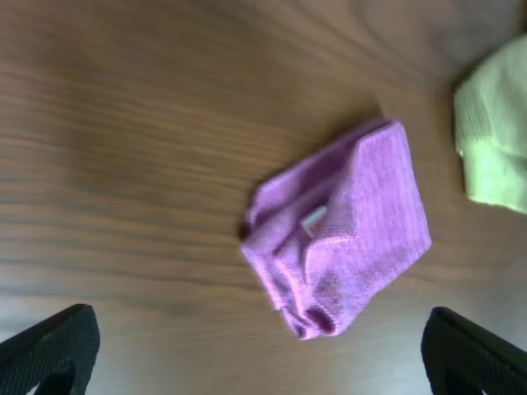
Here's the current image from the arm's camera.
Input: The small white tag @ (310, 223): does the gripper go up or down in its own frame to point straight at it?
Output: Down.
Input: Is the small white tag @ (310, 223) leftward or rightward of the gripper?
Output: Right.
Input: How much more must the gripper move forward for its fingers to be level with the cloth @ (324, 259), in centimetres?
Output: Approximately 14.1cm.
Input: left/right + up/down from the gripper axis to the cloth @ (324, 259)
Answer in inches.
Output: Right 1.9in, down 3.2in.
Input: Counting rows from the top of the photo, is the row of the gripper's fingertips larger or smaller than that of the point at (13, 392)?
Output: Smaller.
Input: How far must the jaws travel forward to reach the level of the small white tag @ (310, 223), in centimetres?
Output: Approximately 15.2cm.
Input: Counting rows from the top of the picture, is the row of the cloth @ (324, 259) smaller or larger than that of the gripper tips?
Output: Smaller.
